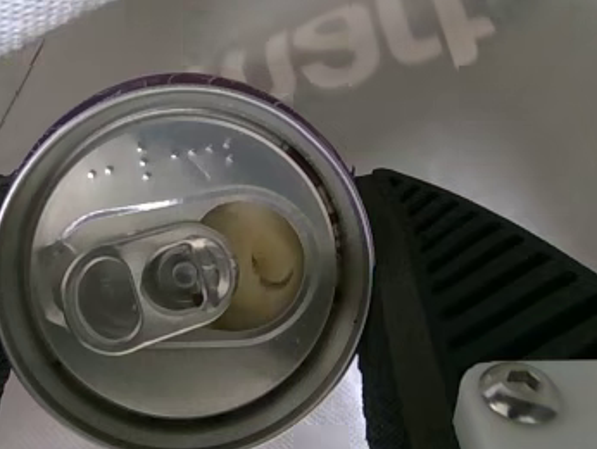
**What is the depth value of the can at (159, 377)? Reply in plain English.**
Looking through the camera, the can at (159, 377) is about 9.9 centimetres away.

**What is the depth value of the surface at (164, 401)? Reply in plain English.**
Looking through the camera, the surface at (164, 401) is about 9.9 centimetres away.

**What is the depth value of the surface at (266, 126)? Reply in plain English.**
Looking through the camera, the surface at (266, 126) is about 9.7 centimetres away.

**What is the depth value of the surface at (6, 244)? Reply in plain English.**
Looking through the camera, the surface at (6, 244) is about 9.4 centimetres away.

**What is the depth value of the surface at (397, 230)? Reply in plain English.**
Looking through the camera, the surface at (397, 230) is about 10.1 centimetres away.

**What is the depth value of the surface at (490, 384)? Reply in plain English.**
Looking through the camera, the surface at (490, 384) is about 7.0 centimetres away.

